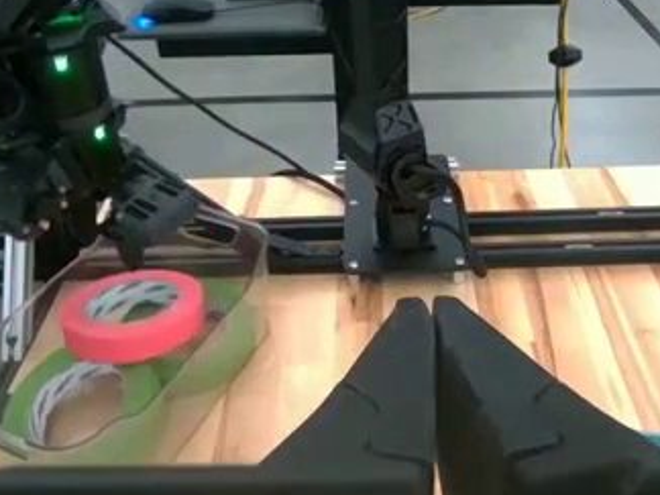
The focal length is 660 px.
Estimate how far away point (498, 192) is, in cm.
78.7
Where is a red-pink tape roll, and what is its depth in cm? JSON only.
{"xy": [108, 341], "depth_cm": 52.3}
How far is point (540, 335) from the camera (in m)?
0.612
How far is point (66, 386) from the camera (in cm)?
54.2
